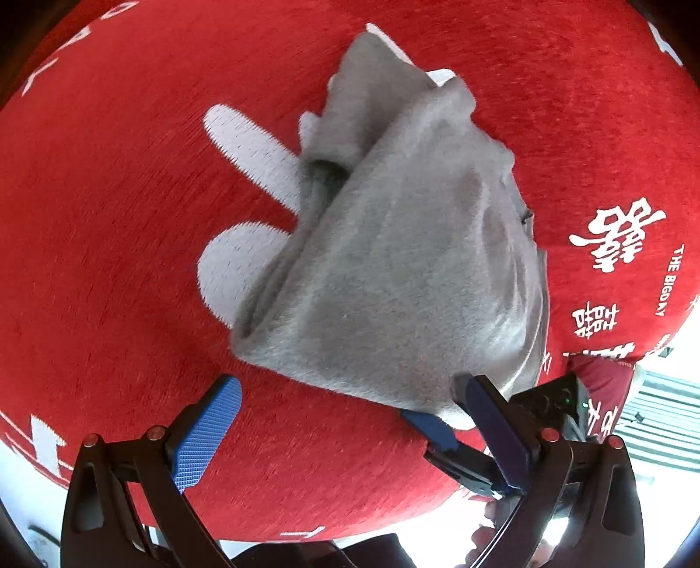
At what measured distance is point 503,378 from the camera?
224 millimetres

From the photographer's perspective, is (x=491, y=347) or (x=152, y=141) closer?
(x=152, y=141)

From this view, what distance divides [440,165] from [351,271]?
91mm

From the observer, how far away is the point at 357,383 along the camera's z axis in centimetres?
12.6

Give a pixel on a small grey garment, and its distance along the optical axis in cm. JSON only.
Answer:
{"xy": [394, 245], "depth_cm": 12.9}

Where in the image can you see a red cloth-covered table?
[110,197]

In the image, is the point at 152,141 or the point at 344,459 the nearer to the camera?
the point at 152,141

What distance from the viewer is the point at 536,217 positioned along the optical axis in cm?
28.2

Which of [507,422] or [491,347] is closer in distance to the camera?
[507,422]

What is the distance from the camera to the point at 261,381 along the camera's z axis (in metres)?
0.112

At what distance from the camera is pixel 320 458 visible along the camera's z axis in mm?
136

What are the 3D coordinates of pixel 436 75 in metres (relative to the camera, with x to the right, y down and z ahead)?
(0.076, -0.195, 0.170)

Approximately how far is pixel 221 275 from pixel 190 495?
11.7cm

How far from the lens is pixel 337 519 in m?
0.157

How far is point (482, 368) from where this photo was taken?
7.84 inches

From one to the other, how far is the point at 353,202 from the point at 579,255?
0.399 meters

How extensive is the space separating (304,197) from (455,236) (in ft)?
0.299

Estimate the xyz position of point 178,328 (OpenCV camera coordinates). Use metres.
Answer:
(-0.067, 0.013, 0.089)

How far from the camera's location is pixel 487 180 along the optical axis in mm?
186
